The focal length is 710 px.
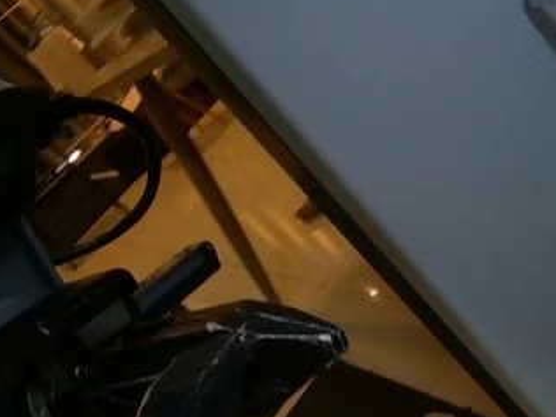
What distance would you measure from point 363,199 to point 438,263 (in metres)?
0.049

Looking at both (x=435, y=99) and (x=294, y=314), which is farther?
(x=435, y=99)

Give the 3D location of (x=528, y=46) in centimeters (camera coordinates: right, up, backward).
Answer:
(12.6, 8.2, -34.8)

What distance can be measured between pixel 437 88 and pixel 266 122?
0.085 meters

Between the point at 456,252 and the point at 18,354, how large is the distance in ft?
0.639

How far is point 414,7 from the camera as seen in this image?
1.044ft

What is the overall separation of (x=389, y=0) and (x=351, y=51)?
0.032 metres

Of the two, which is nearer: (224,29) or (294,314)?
(294,314)

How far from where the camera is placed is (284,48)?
0.289 metres

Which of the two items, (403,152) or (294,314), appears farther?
(403,152)

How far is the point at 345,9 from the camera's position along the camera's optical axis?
0.992ft

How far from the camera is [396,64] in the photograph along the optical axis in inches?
12.30

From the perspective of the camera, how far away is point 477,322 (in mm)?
328

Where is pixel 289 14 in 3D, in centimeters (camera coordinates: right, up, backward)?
(0.5, 7.8, -29.0)

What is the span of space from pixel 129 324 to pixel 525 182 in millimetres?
212

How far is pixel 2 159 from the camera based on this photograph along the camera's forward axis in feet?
0.685

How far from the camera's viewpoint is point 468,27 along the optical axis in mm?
332

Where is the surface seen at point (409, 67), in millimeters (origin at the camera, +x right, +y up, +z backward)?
(59, 63, -316)

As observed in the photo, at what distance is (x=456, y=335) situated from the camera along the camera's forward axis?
0.331 meters

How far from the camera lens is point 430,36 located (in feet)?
1.055

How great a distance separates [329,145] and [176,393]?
0.700ft
